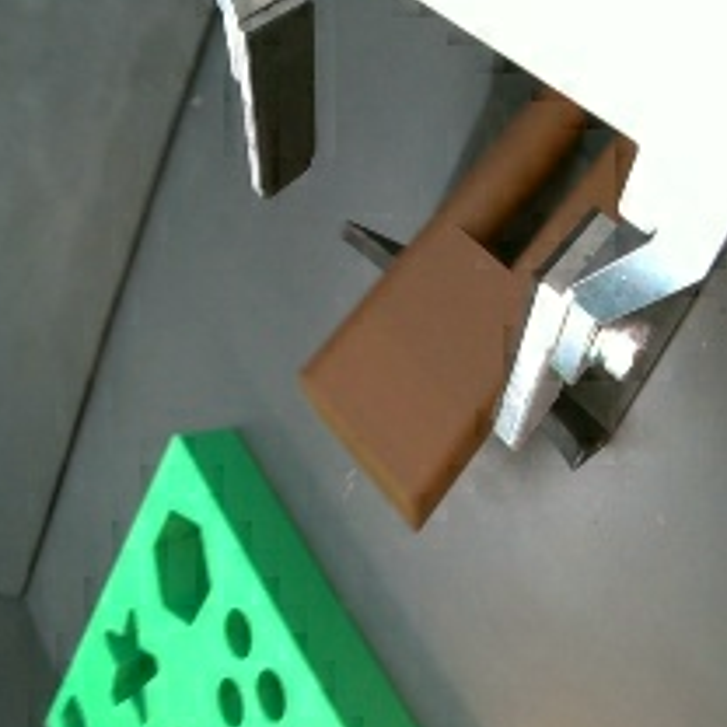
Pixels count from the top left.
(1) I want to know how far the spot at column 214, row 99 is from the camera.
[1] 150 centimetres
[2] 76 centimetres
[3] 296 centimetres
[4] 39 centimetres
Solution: [4]
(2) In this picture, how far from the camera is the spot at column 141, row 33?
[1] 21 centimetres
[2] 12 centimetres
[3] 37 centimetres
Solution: [3]
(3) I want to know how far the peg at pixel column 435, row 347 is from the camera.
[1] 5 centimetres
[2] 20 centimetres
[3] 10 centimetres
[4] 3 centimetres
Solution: [2]
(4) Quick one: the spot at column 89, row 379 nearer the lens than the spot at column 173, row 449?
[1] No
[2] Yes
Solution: [1]
